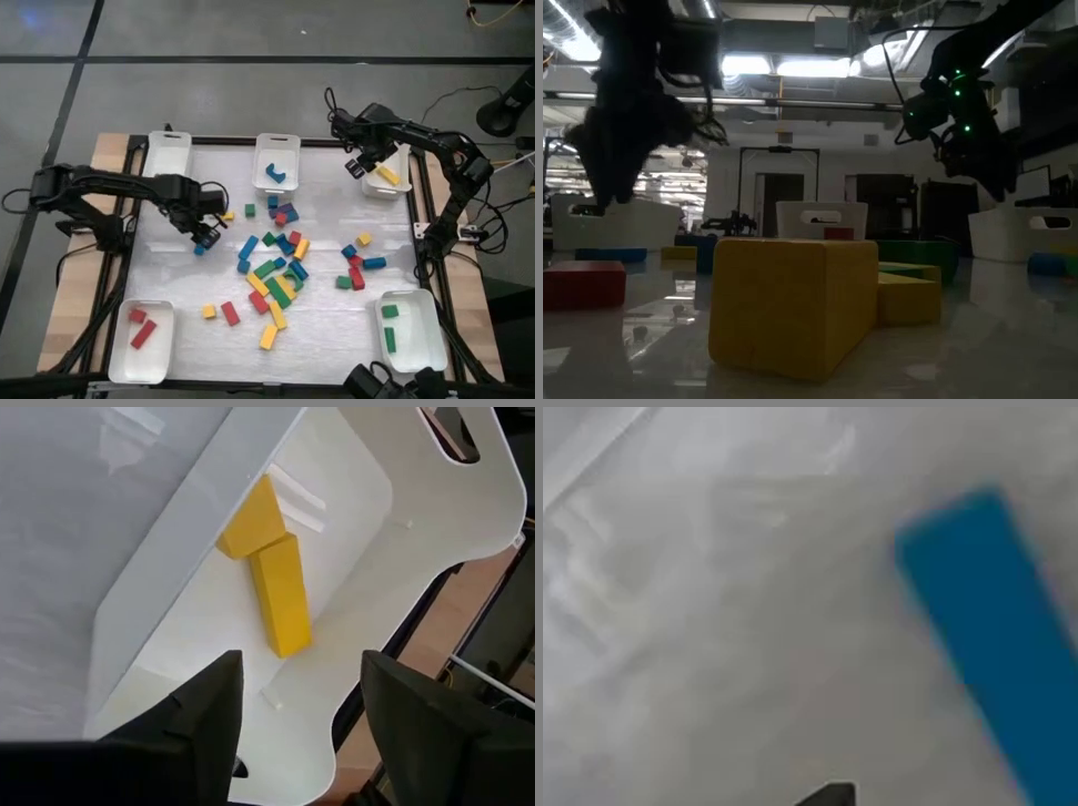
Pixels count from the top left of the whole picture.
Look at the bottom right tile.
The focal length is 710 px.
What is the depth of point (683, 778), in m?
0.180
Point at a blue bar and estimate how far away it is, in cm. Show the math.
Position in the image: (1009, 656)
Edges: (964, 684), (1066, 632)
Size in pixels = sqrt((1066 - 964)**2 + (684 - 632)**2) = 114 px
True size ~ 2.4 cm
Distance from the camera = focal length * true size / size in pixels = 710 * 2.4 / 114 = 14.9 cm
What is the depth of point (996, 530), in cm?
14.2
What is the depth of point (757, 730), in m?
0.175
